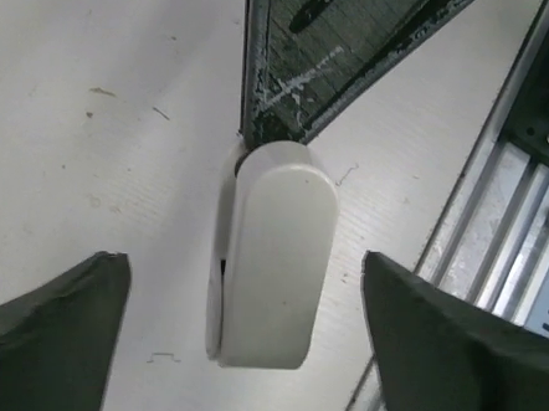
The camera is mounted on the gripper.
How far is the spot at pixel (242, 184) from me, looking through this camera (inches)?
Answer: 4.3
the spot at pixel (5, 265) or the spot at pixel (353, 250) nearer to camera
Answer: spot at pixel (5, 265)
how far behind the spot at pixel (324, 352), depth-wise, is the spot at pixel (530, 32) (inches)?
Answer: 2.2
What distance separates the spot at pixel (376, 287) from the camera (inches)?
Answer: 5.3
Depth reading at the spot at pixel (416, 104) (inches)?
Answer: 13.5
